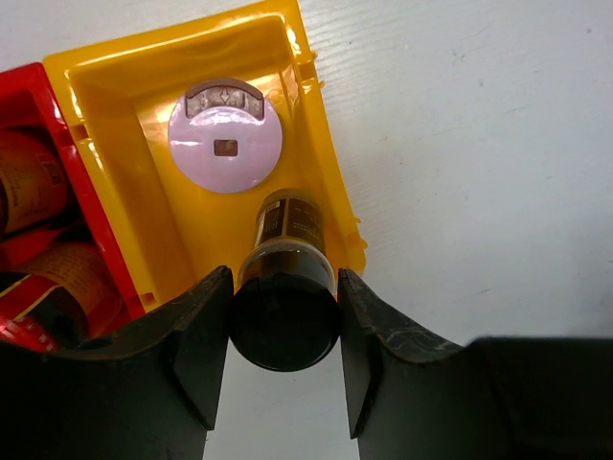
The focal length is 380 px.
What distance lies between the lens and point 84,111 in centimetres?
17.4

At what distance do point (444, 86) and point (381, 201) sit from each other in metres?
0.09

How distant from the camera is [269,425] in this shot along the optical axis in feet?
1.05

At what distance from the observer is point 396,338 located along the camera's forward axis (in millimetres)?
78

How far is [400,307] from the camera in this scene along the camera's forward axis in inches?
11.88

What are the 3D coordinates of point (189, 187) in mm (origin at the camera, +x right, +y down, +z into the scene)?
(-76, -32, 260)

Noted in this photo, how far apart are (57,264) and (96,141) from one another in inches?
2.56

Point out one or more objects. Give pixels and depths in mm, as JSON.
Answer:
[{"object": "small dark shaker", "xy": [287, 239], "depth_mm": 154}, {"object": "pink shaker", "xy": [225, 147], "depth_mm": 153}, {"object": "orange bin", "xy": [163, 230], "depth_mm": 235}]

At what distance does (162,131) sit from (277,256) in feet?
0.52

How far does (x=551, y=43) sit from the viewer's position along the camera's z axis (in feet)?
0.85

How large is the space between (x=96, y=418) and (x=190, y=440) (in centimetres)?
4.3

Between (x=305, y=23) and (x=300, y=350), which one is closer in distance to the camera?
(x=300, y=350)

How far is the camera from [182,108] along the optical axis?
0.15 metres

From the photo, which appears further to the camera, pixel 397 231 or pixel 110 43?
pixel 397 231

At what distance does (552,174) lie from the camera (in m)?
0.28

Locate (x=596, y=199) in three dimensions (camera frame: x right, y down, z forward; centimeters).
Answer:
(23.3, -2.7, 29.2)

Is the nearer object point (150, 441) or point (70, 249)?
point (150, 441)

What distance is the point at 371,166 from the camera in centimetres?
27.1
